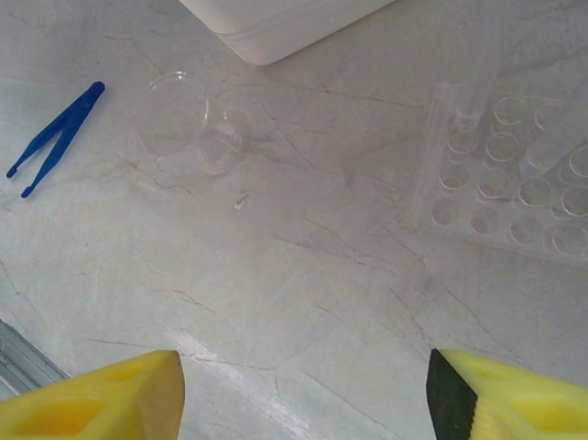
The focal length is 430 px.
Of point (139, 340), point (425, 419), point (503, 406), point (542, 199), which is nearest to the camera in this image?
point (503, 406)

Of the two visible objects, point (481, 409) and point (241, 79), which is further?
point (241, 79)

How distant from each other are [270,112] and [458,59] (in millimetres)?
121

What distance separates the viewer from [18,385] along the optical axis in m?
0.314

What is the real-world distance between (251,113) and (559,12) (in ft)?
0.635

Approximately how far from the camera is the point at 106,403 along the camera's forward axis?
0.070 meters

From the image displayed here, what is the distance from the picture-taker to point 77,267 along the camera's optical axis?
315mm

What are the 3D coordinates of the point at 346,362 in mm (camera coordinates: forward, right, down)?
(251, 30, 82)

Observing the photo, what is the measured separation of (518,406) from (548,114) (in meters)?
0.184

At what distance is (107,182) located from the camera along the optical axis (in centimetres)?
31.8

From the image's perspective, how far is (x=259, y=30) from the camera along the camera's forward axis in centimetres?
25.3

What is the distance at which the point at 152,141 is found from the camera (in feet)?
1.020

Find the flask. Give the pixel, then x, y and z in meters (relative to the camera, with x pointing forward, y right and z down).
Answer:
(196,125), at (0.302, -0.068, -0.066)

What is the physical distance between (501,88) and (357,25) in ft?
0.325

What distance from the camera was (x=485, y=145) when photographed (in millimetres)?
214

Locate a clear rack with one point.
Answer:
(568, 197)

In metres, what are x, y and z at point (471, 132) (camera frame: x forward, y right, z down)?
(0.217, 0.090, -0.044)

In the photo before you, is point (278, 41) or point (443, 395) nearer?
point (443, 395)

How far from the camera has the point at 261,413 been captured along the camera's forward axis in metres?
0.261
